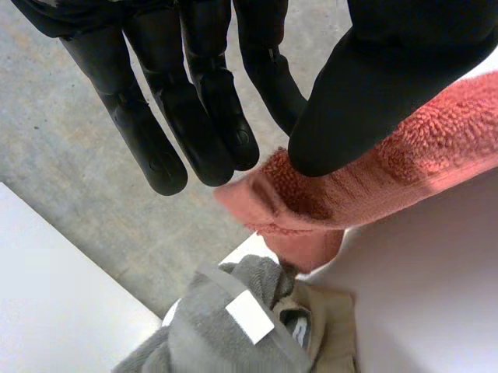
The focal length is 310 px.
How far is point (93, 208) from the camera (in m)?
0.646
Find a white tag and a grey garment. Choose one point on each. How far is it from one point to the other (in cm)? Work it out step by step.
White tag: at (244, 308), depth ≈ 30.7 cm
Grey garment: at (203, 339), depth ≈ 30.2 cm
Offset across the image ≈ 5.0 cm
Depth offset = 30.7 - 30.2 = 0.5 cm
Straight-line distance = sqrt(offset across the image^2 + depth offset^2) = sqrt(5.0^2 + 0.5^2) = 5.0 cm
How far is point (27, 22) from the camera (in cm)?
55.9
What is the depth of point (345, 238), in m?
0.456
